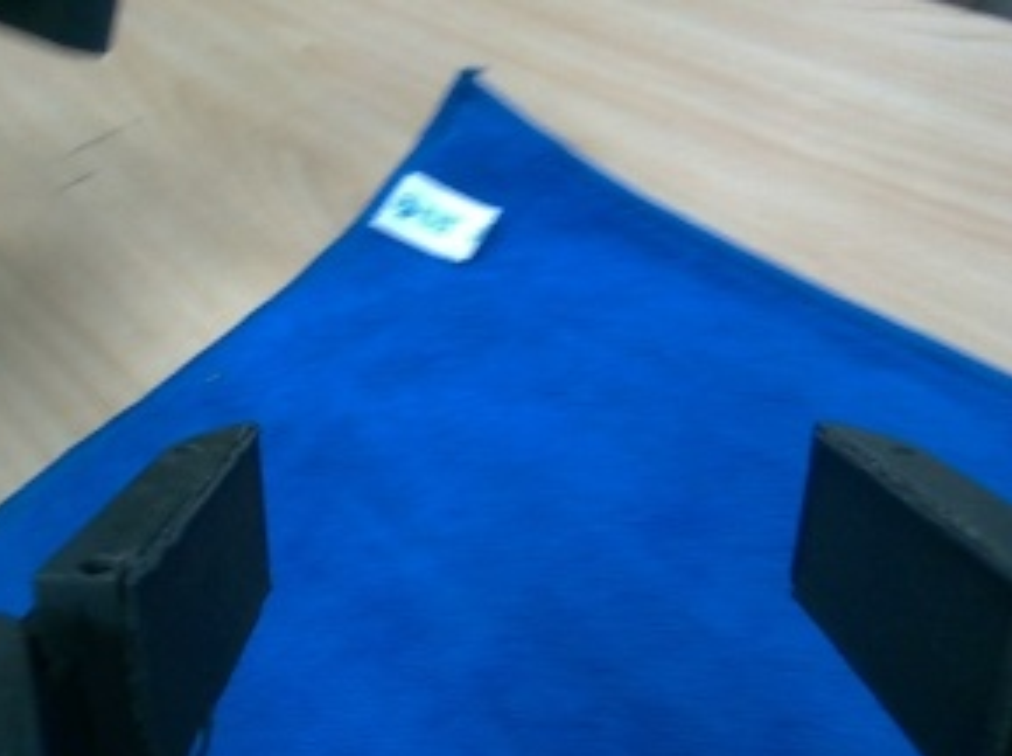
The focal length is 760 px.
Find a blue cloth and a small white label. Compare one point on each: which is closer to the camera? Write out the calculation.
Blue cloth: at (537, 670), depth: about 16.0 cm
Small white label: at (428, 218), depth: about 24.3 cm
Comparison: 16.0 < 24.3
Answer: blue cloth
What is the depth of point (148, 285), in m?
0.250
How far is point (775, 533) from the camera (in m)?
0.176
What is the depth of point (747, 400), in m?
0.199
